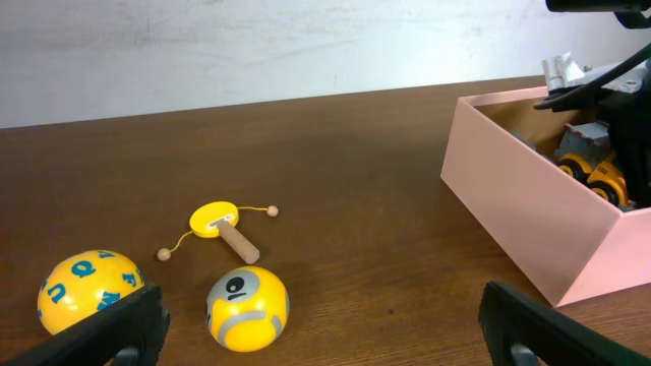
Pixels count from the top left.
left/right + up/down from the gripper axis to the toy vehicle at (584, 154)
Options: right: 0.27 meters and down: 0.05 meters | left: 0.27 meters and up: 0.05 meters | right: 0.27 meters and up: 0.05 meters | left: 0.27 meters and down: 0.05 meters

right: 0.27 meters and down: 0.05 meters

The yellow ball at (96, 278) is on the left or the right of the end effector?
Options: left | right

left

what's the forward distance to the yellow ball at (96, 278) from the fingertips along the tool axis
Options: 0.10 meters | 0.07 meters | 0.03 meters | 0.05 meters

0.10 meters

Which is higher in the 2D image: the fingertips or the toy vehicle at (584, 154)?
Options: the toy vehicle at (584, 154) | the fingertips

the toy vehicle at (584, 154)

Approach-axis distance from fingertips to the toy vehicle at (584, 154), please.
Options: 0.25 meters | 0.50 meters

0.25 meters

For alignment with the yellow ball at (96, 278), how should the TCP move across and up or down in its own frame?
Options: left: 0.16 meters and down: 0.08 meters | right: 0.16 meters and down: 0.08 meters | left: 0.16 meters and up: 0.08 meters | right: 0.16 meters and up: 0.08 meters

left: 0.16 meters and down: 0.08 meters

